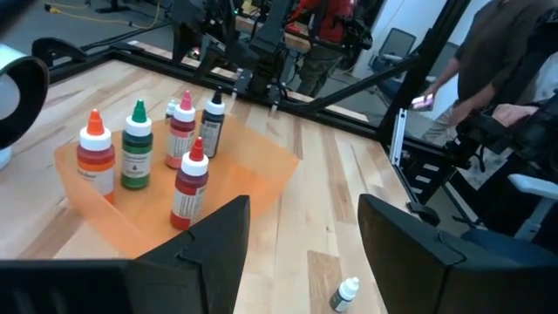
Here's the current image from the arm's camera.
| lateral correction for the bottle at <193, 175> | left |
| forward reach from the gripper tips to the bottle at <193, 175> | 18.0cm |
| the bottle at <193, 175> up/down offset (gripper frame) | down by 6.3cm |
